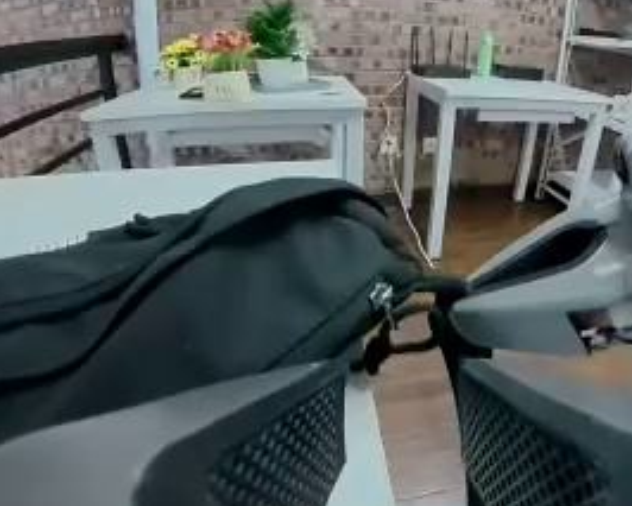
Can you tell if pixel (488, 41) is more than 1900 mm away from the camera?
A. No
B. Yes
A
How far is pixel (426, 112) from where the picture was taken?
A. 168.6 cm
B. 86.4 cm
A
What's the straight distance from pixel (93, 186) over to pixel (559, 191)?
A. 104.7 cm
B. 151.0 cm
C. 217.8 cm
C
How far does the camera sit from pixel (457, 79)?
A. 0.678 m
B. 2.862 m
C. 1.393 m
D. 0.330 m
C
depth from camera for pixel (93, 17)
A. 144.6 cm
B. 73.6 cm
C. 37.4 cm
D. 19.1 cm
A
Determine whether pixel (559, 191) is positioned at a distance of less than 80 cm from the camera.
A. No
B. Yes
A
